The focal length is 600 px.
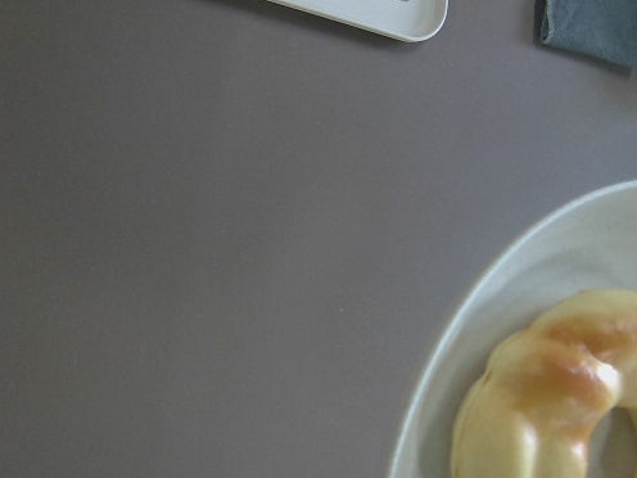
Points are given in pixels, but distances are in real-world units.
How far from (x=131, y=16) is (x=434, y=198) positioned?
0.269 meters

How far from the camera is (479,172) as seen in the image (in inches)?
20.23

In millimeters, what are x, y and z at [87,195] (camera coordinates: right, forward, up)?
(-152, 398, 28)

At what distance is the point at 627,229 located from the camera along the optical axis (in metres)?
0.187

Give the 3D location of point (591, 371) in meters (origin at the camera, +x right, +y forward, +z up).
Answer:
(0.075, 0.163, -0.037)

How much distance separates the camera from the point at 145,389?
41.0cm

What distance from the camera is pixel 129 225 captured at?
0.407m

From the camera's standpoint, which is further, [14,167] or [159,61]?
[159,61]

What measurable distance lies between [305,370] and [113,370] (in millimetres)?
137

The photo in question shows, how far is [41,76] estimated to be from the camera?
38.8 centimetres

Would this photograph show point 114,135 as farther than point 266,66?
No

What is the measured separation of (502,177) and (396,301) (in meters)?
0.149

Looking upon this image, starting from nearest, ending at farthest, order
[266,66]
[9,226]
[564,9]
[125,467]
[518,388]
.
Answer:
[518,388], [9,226], [125,467], [266,66], [564,9]

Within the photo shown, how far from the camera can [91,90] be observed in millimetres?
399

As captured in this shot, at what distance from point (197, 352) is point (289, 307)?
0.245 ft

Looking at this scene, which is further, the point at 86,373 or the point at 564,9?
the point at 564,9

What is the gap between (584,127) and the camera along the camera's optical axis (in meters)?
0.559

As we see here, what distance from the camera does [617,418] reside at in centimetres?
19.4

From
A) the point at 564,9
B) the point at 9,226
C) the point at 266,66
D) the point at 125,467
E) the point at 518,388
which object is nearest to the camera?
the point at 518,388

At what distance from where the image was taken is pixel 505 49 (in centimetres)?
52.5

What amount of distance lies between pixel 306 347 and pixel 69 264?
0.582 ft

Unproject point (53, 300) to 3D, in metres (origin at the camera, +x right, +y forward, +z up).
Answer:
(-0.171, 0.389, -0.039)

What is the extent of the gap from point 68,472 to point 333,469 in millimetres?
189
